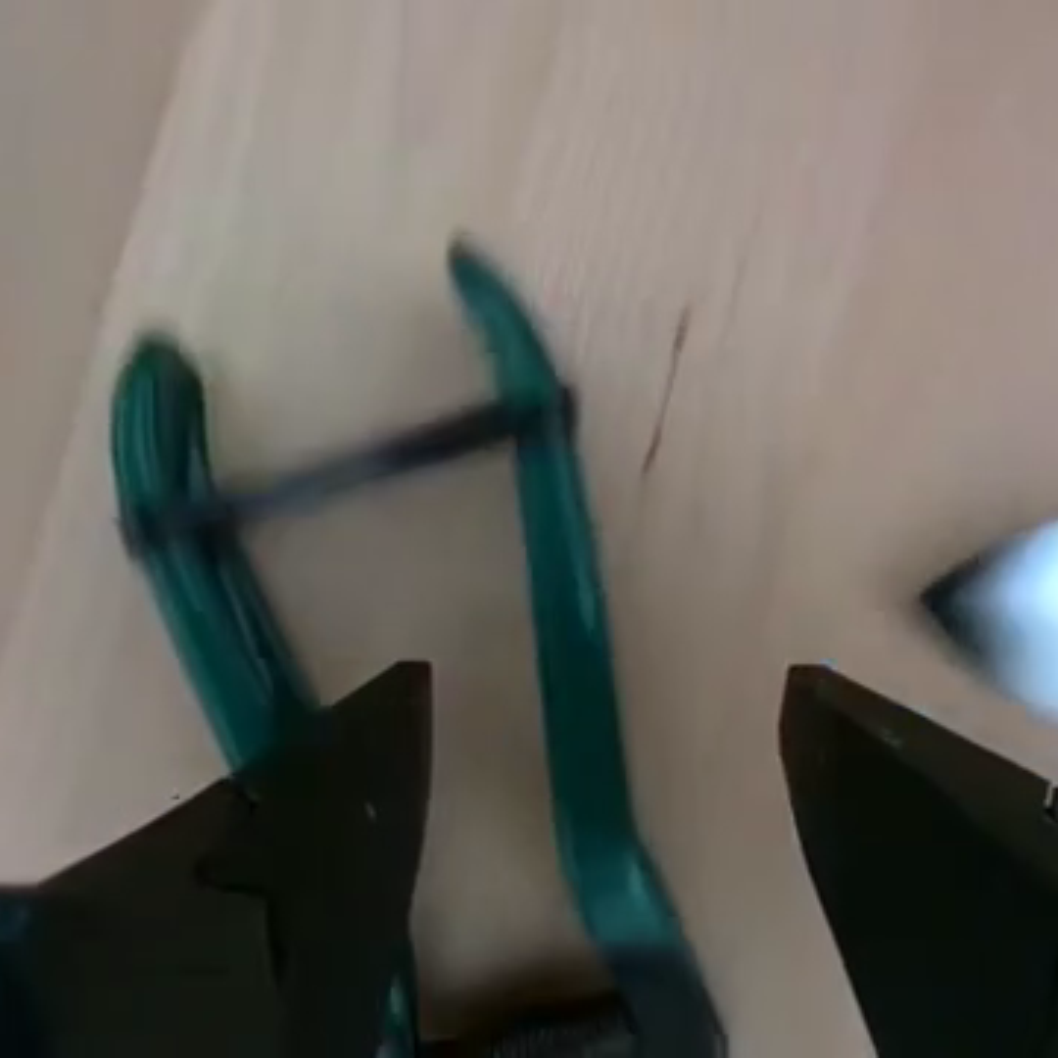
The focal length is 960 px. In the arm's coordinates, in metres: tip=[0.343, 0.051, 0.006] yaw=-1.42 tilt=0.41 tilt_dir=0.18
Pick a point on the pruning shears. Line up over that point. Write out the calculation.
Pruning shears: at (539, 530)
Going straight down, the gripper lands at: (598, 695)
Offset right in the image ≈ -0.008 m
Offset up in the image ≈ 0.020 m
Image right, in the arm's axes = (cos(yaw), sin(yaw)) = (cos(-1.42), sin(-1.42)) = (0.150, -0.989)
Image up, in the arm's axes = (-sin(yaw), cos(yaw)) = (0.989, 0.150)
Move = offset right · image right + offset up · image up = -0.008 · (0.150, -0.989) + 0.020 · (0.989, 0.150) = (0.019, 0.011) m
Goal = tip + move = (0.343, 0.051) + (0.019, 0.011) = (0.362, 0.062) m
Length of the move = √(0.019² + 0.011²) = 0.022 m
Lined up to begin with (within 0.02 m)? 0.022 ≥ 0.02, so no
